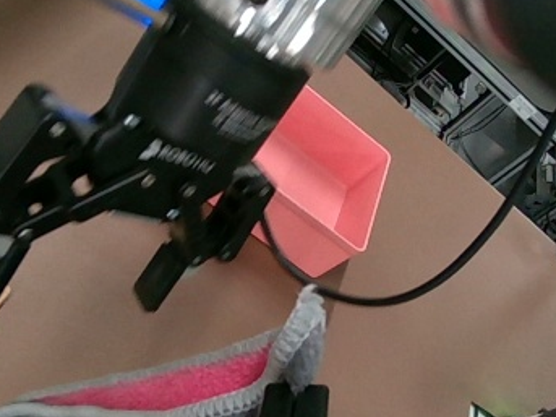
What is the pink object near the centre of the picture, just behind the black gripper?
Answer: An open plastic bin
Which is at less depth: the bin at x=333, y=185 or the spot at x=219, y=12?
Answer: The spot at x=219, y=12
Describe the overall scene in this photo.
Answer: A black robotic gripper with a silver arm section reaches in over a brown tabletop, near an open pink plastic container. A grey-edged piece of fabric with a bright pink middle is in the foreground, and a black cable curves across the view. Beyond the table's edge, metal framing and some equipment can be seen.
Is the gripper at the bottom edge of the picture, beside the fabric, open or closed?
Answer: It looks closed
